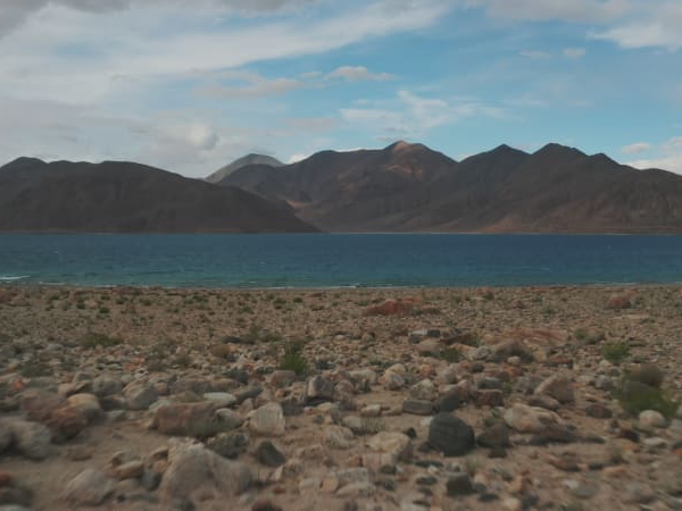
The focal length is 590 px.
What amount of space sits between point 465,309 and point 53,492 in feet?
60.3

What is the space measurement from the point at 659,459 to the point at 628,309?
17.0m

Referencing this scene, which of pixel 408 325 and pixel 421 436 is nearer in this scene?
pixel 421 436

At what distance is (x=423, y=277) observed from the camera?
161ft

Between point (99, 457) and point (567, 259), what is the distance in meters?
78.9

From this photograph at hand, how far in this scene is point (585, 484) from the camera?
16.5 feet

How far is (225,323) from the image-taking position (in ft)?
62.1

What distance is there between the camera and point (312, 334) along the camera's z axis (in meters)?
15.4

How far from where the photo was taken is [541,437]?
606 centimetres

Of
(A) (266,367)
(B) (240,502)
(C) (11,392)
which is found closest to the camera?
(B) (240,502)

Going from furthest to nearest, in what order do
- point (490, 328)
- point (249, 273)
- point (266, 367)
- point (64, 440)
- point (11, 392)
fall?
point (249, 273) > point (490, 328) > point (266, 367) > point (11, 392) > point (64, 440)

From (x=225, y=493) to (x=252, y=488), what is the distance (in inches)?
9.4

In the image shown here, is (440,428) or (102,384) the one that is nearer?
(440,428)

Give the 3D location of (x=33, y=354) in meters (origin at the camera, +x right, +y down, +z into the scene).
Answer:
(-5.65, 1.83, 11.07)

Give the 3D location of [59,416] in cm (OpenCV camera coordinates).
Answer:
(-261, 150, 558)

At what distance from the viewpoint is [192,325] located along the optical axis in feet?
59.8

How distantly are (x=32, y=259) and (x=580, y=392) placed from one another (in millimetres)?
82094

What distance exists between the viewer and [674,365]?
1016cm

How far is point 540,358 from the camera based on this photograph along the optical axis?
35.0ft

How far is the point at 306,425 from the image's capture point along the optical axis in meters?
6.35

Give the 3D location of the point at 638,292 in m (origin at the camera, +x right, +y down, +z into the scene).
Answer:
(14.66, 1.83, 28.31)

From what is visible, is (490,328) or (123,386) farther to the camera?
(490,328)

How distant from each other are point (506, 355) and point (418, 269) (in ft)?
161
